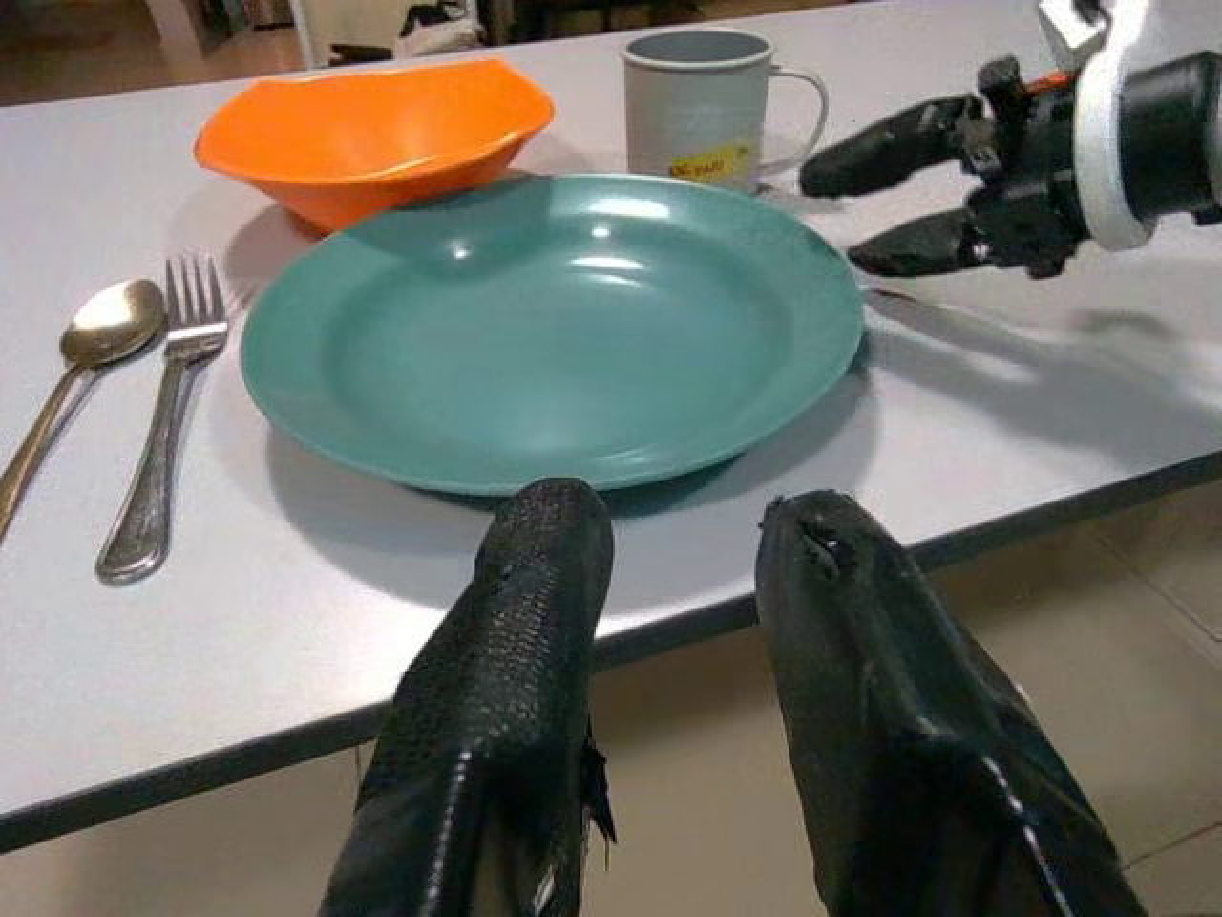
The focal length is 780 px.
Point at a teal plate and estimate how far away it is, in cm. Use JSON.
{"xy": [604, 329], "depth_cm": 33.2}
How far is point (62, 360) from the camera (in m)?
0.332
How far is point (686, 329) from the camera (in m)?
0.329
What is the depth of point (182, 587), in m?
0.231
